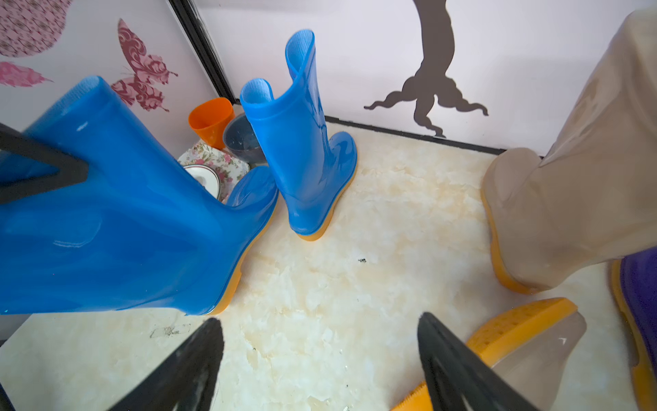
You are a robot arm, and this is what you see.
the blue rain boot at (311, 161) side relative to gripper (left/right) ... left
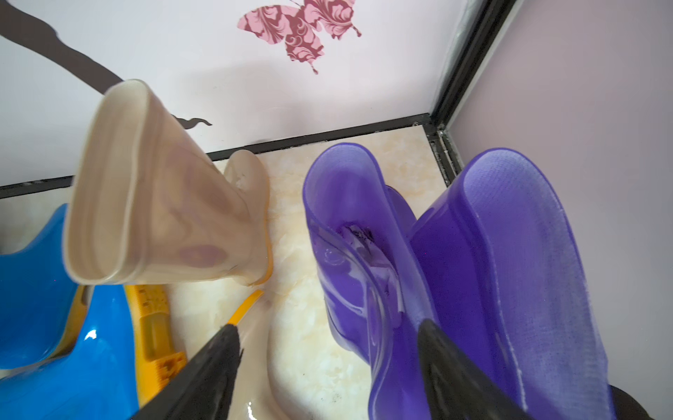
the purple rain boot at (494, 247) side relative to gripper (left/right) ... right
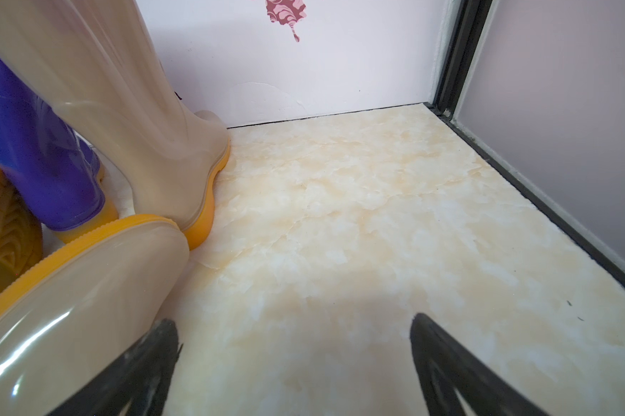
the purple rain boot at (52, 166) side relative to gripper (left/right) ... left
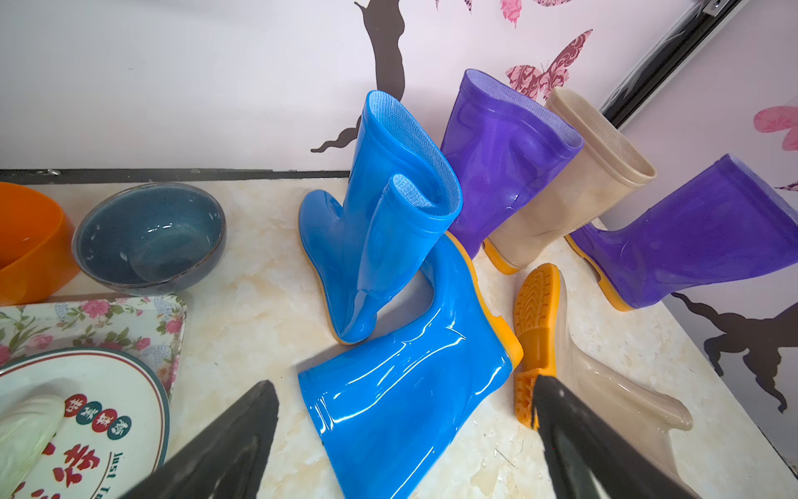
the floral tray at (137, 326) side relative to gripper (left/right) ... left
